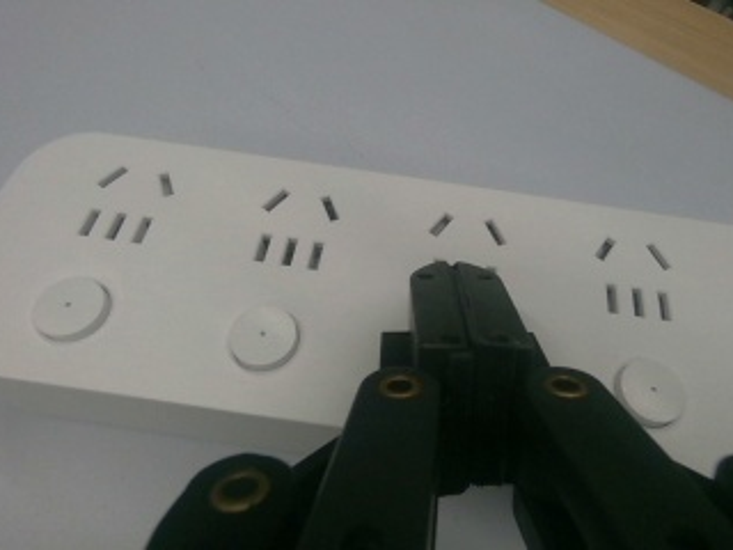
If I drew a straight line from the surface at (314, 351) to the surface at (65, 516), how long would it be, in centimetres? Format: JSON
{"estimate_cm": 7.2}
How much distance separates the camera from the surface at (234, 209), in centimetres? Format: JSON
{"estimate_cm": 12.4}
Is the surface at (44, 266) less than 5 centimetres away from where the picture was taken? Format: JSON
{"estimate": false}
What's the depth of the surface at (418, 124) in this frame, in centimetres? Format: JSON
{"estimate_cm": 18.6}
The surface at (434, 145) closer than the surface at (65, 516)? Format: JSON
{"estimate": false}
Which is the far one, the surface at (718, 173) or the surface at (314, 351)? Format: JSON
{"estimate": "surface at (718, 173)"}
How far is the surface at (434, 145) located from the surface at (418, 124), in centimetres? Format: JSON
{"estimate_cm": 1.1}
